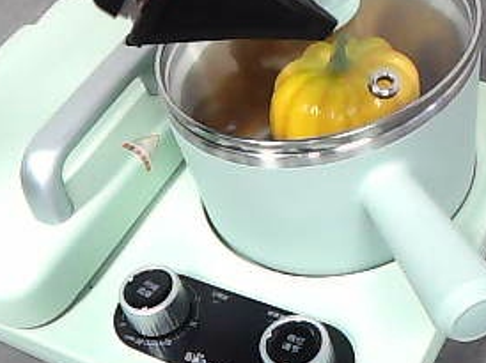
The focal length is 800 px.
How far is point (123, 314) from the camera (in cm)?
41.9
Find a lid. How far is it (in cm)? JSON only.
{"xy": [421, 2], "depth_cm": 39.0}
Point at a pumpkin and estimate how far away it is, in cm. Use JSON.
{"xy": [334, 89], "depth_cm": 41.5}
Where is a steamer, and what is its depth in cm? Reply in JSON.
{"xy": [334, 202], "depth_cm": 36.5}
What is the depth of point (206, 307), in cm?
41.2
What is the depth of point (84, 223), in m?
0.432
